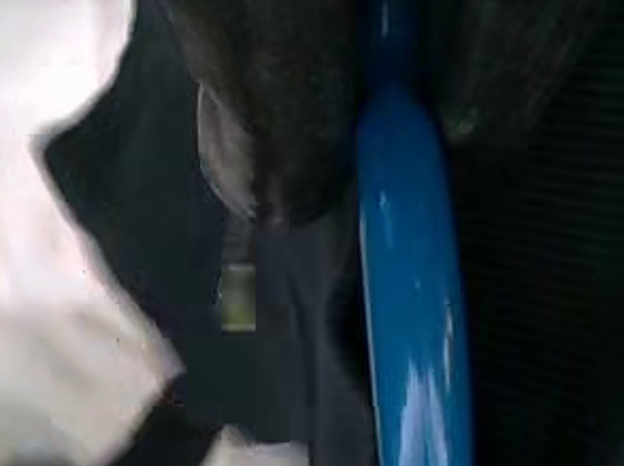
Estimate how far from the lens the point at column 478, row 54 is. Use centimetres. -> The point at column 478, row 54 sits about 6.9 centimetres away.
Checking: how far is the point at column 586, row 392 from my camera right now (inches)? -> The camera is 3.2 inches from the point at column 586, row 392.
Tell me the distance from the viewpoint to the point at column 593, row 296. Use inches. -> Estimated at 3.2 inches.
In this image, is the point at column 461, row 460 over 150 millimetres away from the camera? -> no
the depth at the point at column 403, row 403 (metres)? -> It's roughly 0.074 metres from the lens.
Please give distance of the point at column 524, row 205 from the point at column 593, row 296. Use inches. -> Roughly 0.4 inches in a straight line.
